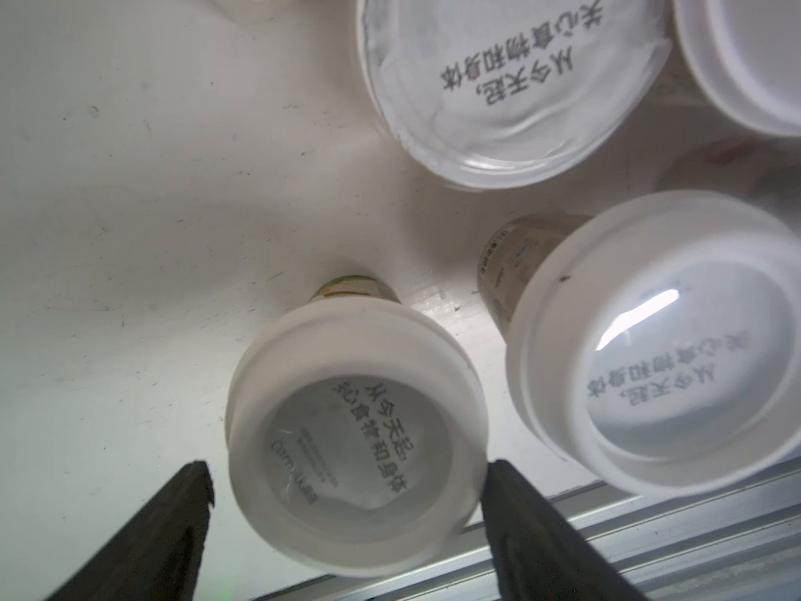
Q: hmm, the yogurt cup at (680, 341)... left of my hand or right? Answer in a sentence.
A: Relative to the gripper, the yogurt cup at (680, 341) is on the right.
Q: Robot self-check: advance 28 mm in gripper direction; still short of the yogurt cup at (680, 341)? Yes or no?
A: No
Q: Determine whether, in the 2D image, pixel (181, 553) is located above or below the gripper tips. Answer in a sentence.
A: In the 2D image, pixel (181, 553) is below the gripper tips.
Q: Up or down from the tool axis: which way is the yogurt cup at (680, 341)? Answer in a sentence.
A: For pointing at the yogurt cup at (680, 341), the required vertical shift in gripper coordinates is up.
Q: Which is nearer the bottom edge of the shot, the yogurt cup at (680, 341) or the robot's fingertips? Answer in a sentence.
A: The robot's fingertips are nearer the bottom of the shot than the yogurt cup at (680, 341).
